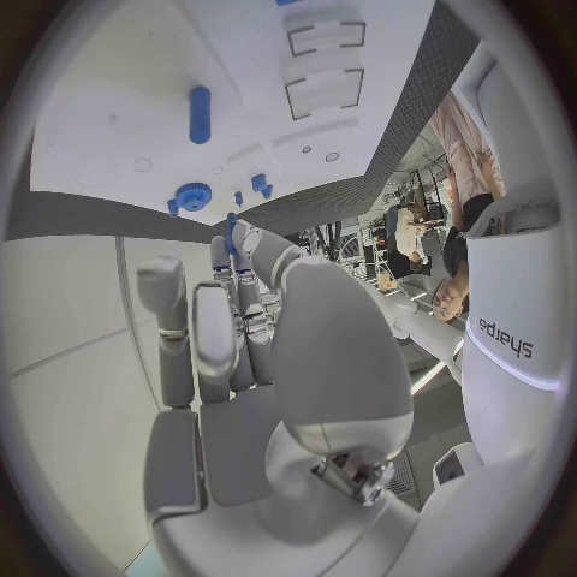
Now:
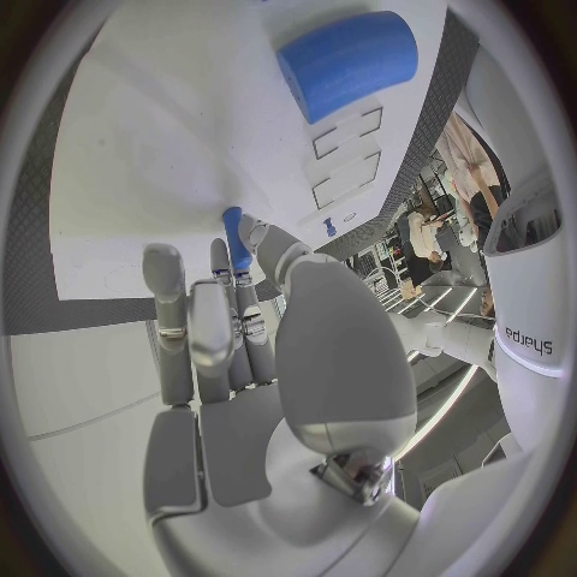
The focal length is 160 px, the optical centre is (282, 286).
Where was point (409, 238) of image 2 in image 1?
[394, 232]
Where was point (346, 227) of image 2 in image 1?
[328, 171]
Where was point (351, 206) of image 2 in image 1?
[334, 142]
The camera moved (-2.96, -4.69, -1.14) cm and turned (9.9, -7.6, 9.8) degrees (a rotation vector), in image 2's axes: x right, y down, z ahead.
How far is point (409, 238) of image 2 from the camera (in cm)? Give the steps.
Match in image 1: (394, 232)
Lens distortion: too large to triangulate
Estimated depth ≈ 160.7 cm
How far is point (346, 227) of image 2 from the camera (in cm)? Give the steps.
Match in image 1: (328, 171)
Lens distortion: too large to triangulate
Estimated depth ≈ 29.2 cm
